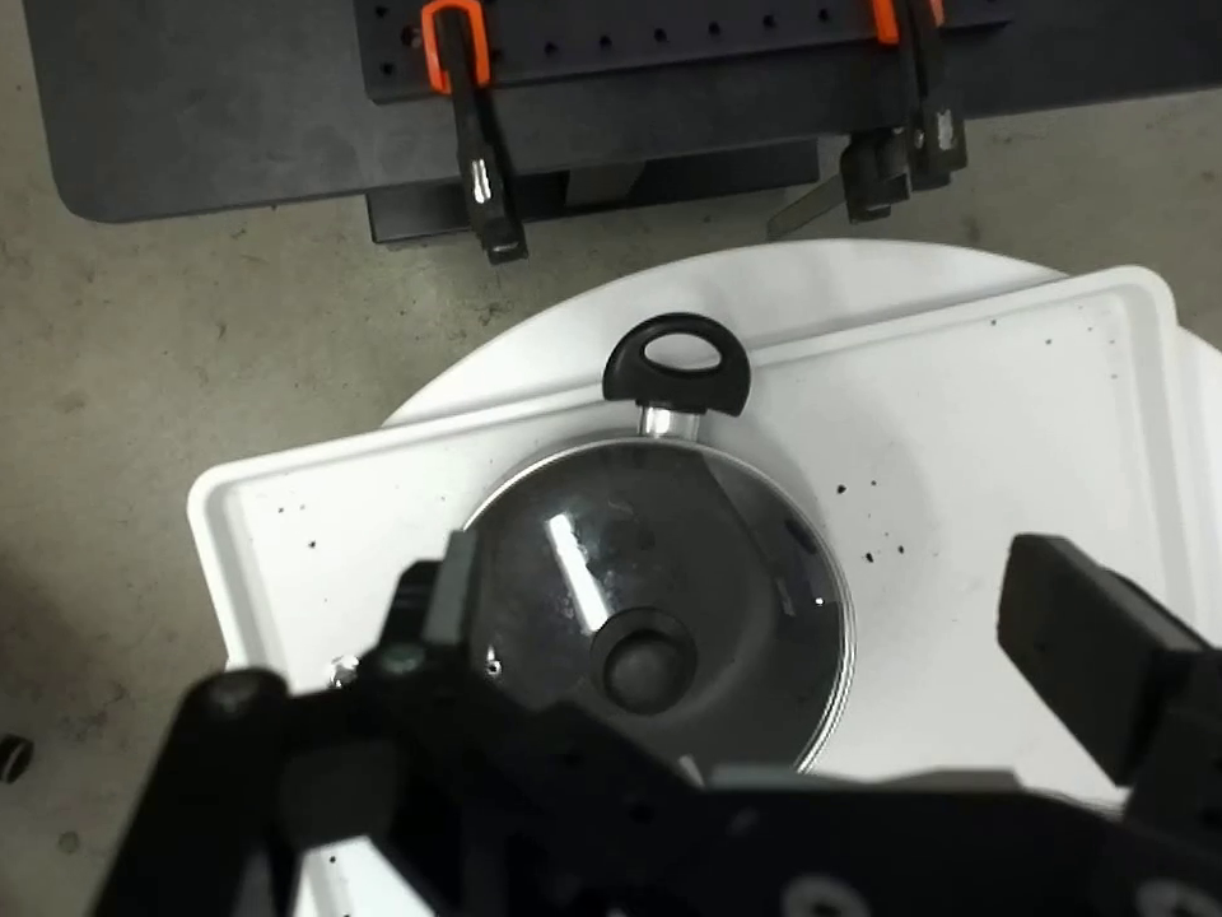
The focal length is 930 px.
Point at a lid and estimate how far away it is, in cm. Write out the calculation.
Pixel: (668, 534)
Edges: (472, 519), (847, 665)
Apparent span = √((847 - 472)² + (665 - 519)²) = 402 px
Real span ≈ 23.8 cm
Depth = focal length · real span / apparent span = 930 · 23.8 / 402 = 55.1 cm
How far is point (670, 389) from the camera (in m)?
0.550
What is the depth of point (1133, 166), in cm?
137.4
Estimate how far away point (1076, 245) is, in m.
1.390
